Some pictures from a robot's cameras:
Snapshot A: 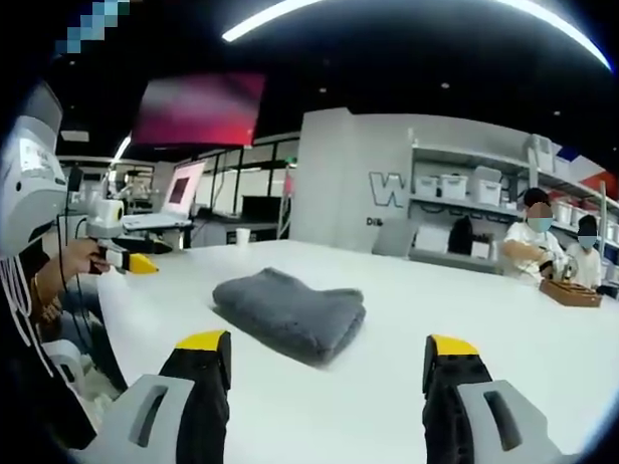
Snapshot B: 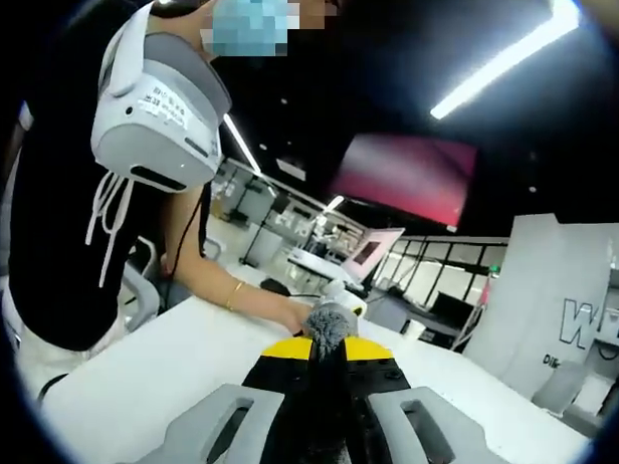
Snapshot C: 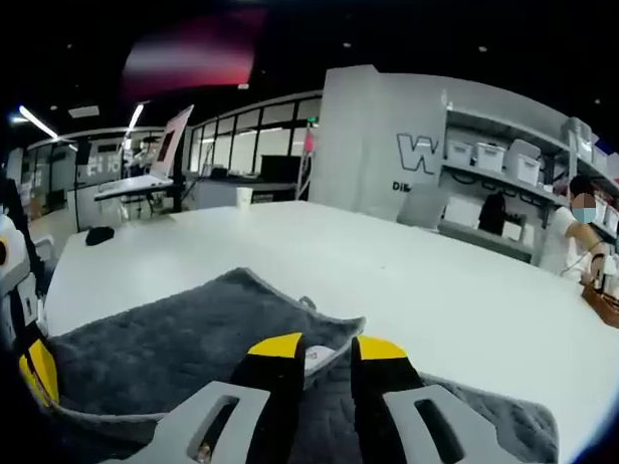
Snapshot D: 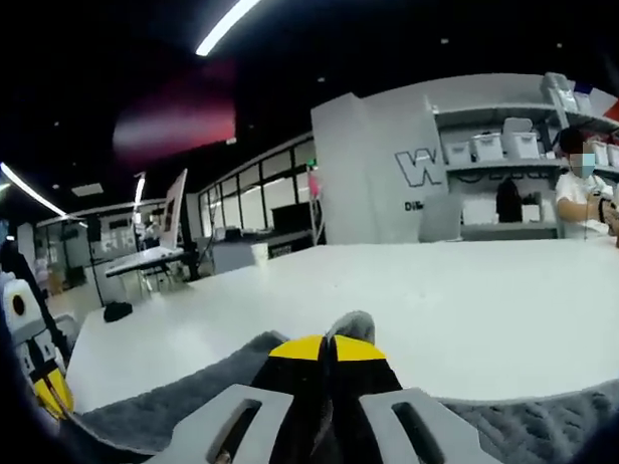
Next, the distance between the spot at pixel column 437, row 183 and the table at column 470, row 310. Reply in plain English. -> Somewhere around 243 cm.
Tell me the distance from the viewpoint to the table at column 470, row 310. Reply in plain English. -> Close to 25 cm.
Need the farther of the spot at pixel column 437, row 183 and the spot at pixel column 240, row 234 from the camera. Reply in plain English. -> Looks like the spot at pixel column 240, row 234.
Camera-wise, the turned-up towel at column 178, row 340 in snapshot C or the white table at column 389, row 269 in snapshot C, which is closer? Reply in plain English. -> The turned-up towel is closer to the camera.
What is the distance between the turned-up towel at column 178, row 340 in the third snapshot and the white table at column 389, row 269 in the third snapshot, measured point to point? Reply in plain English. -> My estimate is 40 cm.
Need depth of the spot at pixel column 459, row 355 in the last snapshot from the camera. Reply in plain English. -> Roughly 16 cm from the viewpoint.
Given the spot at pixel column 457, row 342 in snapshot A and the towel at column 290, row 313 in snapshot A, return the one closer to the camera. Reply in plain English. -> Should be the spot at pixel column 457, row 342 in snapshot A.
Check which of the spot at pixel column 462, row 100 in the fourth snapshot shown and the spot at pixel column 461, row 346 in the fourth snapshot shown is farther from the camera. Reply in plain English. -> The spot at pixel column 462, row 100 in the fourth snapshot shown is the more distant one.
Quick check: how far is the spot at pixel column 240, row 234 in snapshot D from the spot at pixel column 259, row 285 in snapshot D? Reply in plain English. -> Somewhere around 263 cm.
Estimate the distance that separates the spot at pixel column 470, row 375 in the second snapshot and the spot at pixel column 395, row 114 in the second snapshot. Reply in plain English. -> Straight line: 253 cm.
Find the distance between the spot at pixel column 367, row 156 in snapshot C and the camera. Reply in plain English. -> Approximately 263 cm.
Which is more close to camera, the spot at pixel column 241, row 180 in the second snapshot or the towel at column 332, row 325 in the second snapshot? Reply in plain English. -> Going with the towel at column 332, row 325 in the second snapshot.
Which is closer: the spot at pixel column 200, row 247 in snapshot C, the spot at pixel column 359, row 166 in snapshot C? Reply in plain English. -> The spot at pixel column 200, row 247 in snapshot C.
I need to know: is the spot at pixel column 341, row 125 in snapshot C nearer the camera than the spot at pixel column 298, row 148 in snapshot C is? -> Yep.
